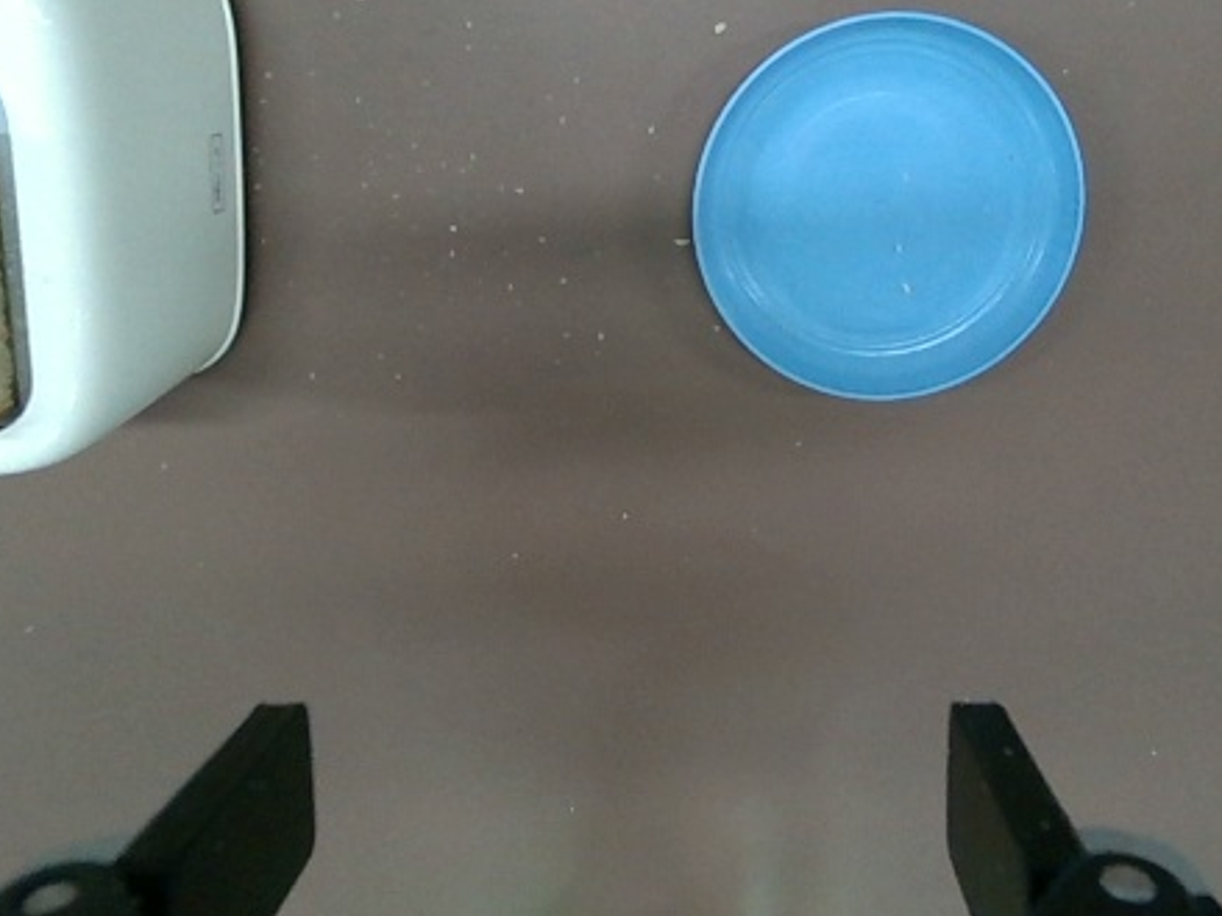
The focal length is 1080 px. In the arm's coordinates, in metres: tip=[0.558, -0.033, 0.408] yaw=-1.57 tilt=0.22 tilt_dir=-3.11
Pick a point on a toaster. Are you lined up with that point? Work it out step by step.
Toaster: pixel (40, 6)
Going straight down, the gripper lands at: (675, 191)
Offset right in the image ≈ -0.222 m
Offset up in the image ≈ 0.103 m
Image right, in the arm's axes = (cos(yaw), sin(yaw)) = (cos(-1.57), sin(-1.57)) = (0.001, -1.000)
Image up, in the arm's axes = (-sin(yaw), cos(yaw)) = (1.000, 0.001)
Move = offset right * image right + offset up * image up = -0.222 * (0.001, -1.000) + 0.103 * (1.000, 0.001) = (0.103, 0.222) m
Target = tip + move = (0.558, -0.033) + (0.103, 0.222) = (0.661, 0.189) m
Length of the move = sqrt(0.103^2 + 0.222^2) = 0.245 m
Lined up (within 0.02 m)? 0.245 >= 0.02, so no
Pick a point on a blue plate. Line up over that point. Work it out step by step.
Blue plate: pixel (889, 193)
Going straight down, the gripper lands at: (675, 191)
Offset right in the image ≈ 0.111 m
Offset up in the image ≈ -0.003 m
Image right, in the arm's axes = (cos(yaw), sin(yaw)) = (cos(-1.57), sin(-1.57)) = (0.001, -1.000)
Image up, in the arm's axes = (-sin(yaw), cos(yaw)) = (1.000, 0.001)
Move = offset right * image right + offset up * image up = 0.111 * (0.001, -1.000) + (-0.003) * (1.000, 0.001) = (-0.003, -0.111) m
Target = tip + move = (0.558, -0.033) + (-0.003, -0.111) = (0.555, -0.144) m
Length of the move = sqrt((-0.003)^2 + (-0.111)^2) = 0.111 m
Lined up already (within 0.02 m)? 0.111 >= 0.02, so no
